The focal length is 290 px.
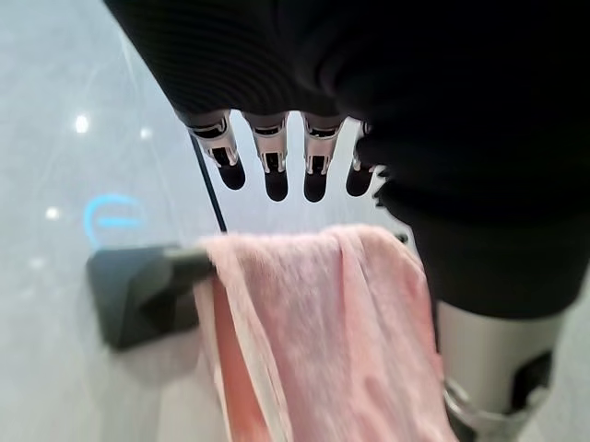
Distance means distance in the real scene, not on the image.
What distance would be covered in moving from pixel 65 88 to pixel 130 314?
0.221m

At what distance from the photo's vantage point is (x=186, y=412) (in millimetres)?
220

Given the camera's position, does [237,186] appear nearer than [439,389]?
Yes

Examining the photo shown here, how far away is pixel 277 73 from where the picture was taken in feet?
0.238

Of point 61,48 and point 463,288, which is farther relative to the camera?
point 61,48

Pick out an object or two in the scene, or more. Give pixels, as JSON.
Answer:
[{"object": "towel", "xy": [324, 331]}]

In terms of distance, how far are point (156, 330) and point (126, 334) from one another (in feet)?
0.066

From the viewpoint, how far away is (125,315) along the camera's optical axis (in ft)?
0.722

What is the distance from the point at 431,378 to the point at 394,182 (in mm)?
281

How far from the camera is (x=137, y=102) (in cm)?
31.4

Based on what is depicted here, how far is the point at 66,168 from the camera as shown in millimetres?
239

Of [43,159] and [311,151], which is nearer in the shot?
[311,151]

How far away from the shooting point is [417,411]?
273 mm

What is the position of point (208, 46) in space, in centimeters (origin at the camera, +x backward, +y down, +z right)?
(-6.6, -4.4, -2.1)

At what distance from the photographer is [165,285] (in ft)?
0.674

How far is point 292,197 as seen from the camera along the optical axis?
0.438 metres

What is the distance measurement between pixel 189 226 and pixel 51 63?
0.648 feet

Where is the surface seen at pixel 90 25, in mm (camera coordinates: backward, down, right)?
(-315, -236, -232)
